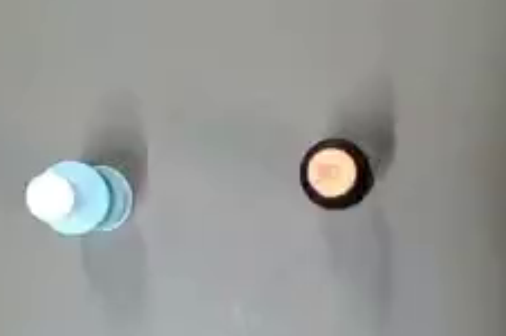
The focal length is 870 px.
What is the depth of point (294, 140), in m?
0.61
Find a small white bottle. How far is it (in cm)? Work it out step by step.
Position in the image: (77, 196)
Opposite edges: (79, 162), (79, 234)
Size in the image = 234 - 162 = 72 px
Actual size ≈ 4.5 cm
Distance from the camera = focal length × actual size / size in the image = 870 × 4.5 / 72 = 54.4 cm
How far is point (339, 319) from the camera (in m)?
0.62
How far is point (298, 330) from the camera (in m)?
0.62
